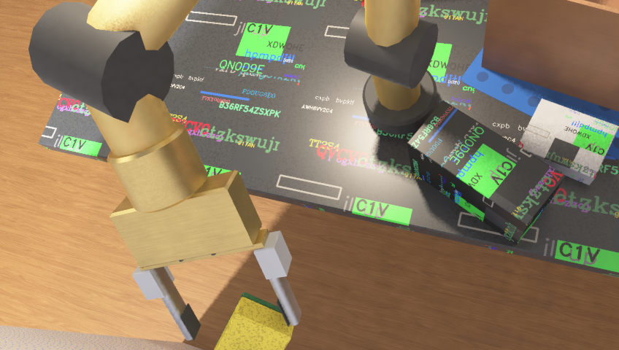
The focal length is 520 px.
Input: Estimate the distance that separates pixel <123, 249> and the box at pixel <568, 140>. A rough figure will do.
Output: 133 cm
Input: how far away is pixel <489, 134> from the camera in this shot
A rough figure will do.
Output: 56 cm
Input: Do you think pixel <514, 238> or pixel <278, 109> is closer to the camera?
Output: pixel <514, 238>
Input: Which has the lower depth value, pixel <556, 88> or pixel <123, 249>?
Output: pixel <556, 88>
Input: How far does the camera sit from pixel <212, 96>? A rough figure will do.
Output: 78 cm
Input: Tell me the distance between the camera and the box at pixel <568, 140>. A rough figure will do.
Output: 61 cm
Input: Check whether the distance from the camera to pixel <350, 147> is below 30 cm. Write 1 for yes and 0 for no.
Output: 0
